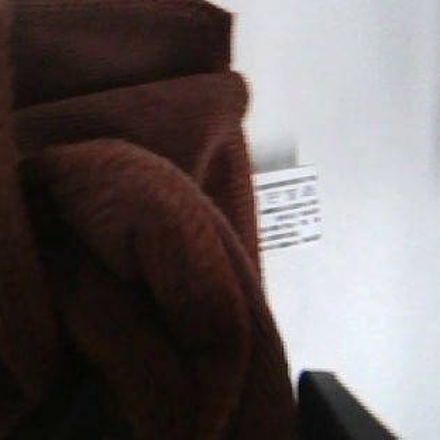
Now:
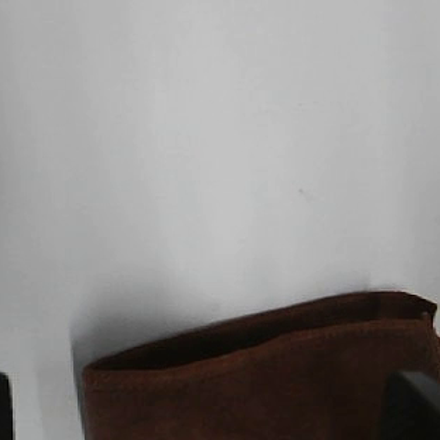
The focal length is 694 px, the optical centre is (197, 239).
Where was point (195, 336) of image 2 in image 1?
out of view
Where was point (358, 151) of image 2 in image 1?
out of view
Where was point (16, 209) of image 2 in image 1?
out of view
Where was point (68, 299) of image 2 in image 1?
out of view
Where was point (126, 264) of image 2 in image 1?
out of view
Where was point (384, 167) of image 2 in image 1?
out of view
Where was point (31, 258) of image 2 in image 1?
out of view
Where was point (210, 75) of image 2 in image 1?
out of view
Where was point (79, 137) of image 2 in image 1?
out of view
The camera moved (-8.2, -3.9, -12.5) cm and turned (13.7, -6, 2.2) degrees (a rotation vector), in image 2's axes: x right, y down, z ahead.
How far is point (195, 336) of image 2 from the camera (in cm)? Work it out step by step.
Same point in image 1: out of view, so can't triangulate
Depth by eye: about 26.8 cm
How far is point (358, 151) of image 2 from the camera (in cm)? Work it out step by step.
Same point in image 1: out of view, so can't triangulate
Depth by eye: about 31.8 cm
